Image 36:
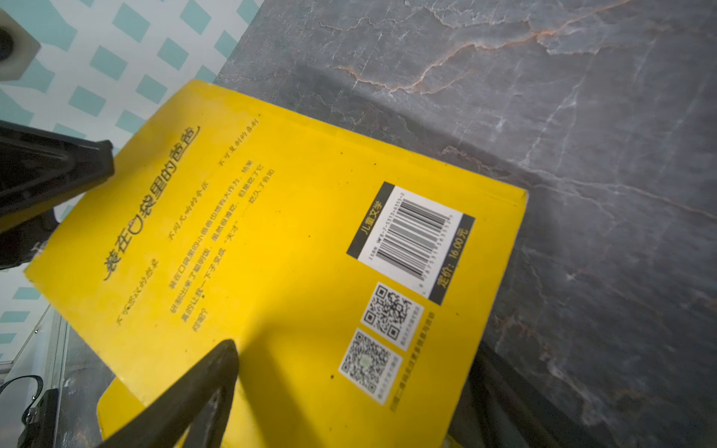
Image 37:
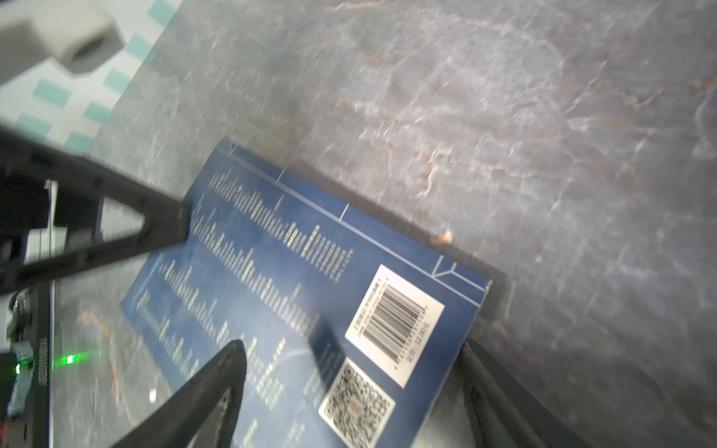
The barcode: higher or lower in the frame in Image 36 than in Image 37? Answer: higher
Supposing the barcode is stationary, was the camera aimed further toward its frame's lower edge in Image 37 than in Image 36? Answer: no
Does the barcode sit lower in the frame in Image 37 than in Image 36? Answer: yes
